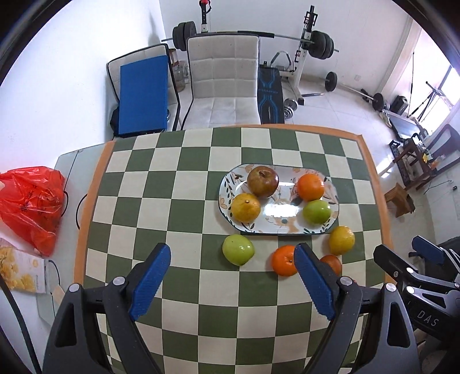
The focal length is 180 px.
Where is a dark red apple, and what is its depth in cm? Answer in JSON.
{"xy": [262, 178], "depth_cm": 33.8}
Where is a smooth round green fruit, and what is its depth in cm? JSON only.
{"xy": [237, 247], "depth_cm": 30.5}
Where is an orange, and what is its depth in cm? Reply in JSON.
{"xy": [283, 266], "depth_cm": 29.4}
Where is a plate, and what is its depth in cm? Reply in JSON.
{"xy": [280, 216], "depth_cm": 36.7}
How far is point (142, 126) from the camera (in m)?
0.81
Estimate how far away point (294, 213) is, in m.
0.37
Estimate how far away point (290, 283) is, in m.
0.32
